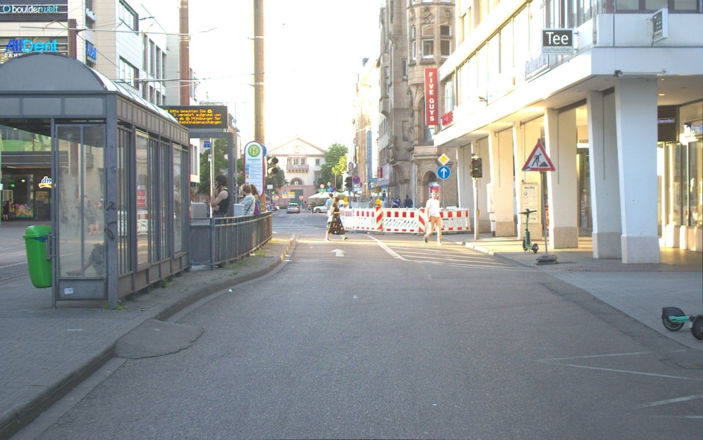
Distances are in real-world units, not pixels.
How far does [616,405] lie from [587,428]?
110 cm

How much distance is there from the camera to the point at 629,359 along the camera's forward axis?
12443mm

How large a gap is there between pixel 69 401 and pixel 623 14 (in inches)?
827

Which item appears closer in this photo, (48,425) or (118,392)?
(48,425)

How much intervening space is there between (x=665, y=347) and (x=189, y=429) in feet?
23.3

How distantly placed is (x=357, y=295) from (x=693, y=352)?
23.7ft

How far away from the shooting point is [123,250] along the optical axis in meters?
14.9

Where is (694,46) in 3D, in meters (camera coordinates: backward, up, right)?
(-27.64, 3.70, 7.59)

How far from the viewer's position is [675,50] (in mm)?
27549

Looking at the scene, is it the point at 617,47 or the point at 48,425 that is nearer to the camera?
the point at 48,425

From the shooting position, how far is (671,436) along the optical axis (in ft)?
27.6

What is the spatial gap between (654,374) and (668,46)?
17.4 m

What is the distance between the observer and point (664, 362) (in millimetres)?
12281

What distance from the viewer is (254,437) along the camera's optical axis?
7.95m

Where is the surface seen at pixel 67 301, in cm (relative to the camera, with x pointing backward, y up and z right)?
(-1527, -104, -342)

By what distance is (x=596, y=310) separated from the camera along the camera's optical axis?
57.7ft

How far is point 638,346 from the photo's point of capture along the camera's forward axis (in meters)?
13.6

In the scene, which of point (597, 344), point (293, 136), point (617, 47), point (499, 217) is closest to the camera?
point (597, 344)

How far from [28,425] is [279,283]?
14.1 m

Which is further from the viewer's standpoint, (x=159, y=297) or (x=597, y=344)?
(x=159, y=297)

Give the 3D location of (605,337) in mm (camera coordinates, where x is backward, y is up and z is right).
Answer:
(-14382, -1385, 2931)

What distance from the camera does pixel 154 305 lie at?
615 inches

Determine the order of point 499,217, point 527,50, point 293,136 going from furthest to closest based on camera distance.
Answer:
point 499,217 → point 293,136 → point 527,50
